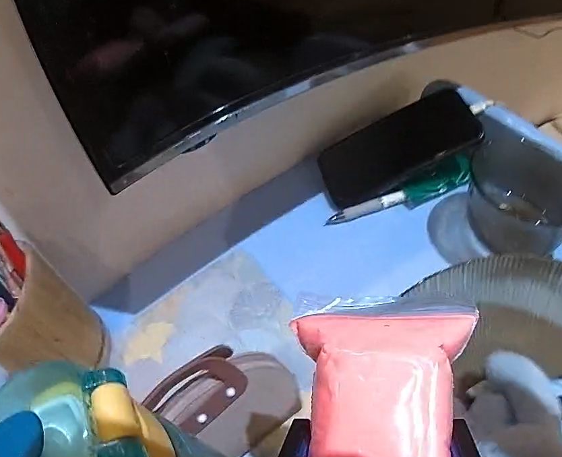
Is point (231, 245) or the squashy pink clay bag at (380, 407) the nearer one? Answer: the squashy pink clay bag at (380, 407)
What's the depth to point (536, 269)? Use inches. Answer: 10.4 in
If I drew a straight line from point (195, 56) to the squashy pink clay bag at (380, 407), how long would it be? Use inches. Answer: 8.2 in
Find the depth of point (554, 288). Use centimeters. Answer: 25.6 cm
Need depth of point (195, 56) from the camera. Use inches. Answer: 8.8 in
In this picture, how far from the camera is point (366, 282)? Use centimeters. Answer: 33.1 cm
